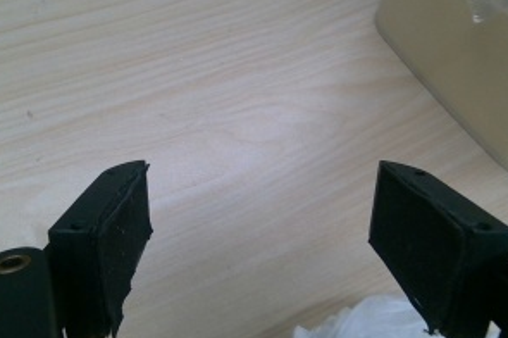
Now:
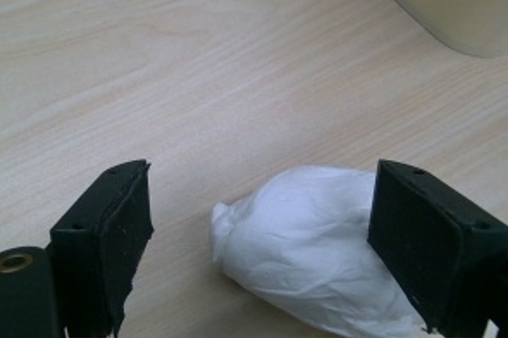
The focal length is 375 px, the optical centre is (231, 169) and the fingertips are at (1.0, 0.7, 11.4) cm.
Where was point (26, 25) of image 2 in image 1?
[116, 124]
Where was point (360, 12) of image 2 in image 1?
[423, 130]
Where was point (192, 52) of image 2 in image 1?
[267, 162]
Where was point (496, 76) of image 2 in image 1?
out of view
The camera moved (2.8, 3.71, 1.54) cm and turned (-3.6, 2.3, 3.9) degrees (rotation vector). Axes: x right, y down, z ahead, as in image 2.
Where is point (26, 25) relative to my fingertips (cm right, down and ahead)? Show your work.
In image 1: (116, 124)
Lens distortion: small
Without the rotation = (116, 124) rotated by (3.6, -2.3, -3.9) degrees = (95, 108)
Shift in y = 108 - 25 = 83 px
Pixels from centre = 108 - 169 = -61 px
Depth = (focal length · move down - pixels from centre · move ahead) / shift = (375 · 3.71 - (-61) · 1.54) / 83 = (1391.25 - (-93.94)) / 83 = 1485.19 / 83 = 17.9 cm
Right of the camera = (x - centre x) · depth / focal length = (26 - 231) · 17.9 / 375 = -9.8 cm
Down from the camera = (y - centre y) · depth / focal length = (25 - 169) · 17.9 / 375 = -6.9 cm
From the fingertips = (right, down, depth) - fingertips = (-9.8, -6.9, 17.9) - (1.0, 0.7, 11.4) = (-10.8, -7.6, 6.5) cm
Is that point where the fingertips would close? no
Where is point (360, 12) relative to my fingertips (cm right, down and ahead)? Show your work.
In image 1: (423, 130)
Lens distortion: small
Without the rotation = (423, 130) rotated by (3.6, -2.3, -3.9) degrees = (402, 95)
Shift in y = 95 - 12 = 83 px
Pixels from centre = 95 - 169 = -74 px
Depth = (focal length · move down - pixels from centre · move ahead) / shift = (375 · 3.71 - (-74) · 1.54) / 83 = (1391.25 - (-113.96)) / 83 = 1505.21 / 83 = 18.1 cm
Right of the camera = (x - centre x) · depth / focal length = (360 - 231) · 18.1 / 375 = 6.2 cm
Down from the camera = (y - centre y) · depth / focal length = (12 - 169) · 18.1 / 375 = -7.6 cm
From the fingertips = (right, down, depth) - fingertips = (6.2, -7.6, 18.1) - (1.0, 0.7, 11.4) = (5.2, -8.3, 6.7) cm
Is that point where the fingertips would close? no
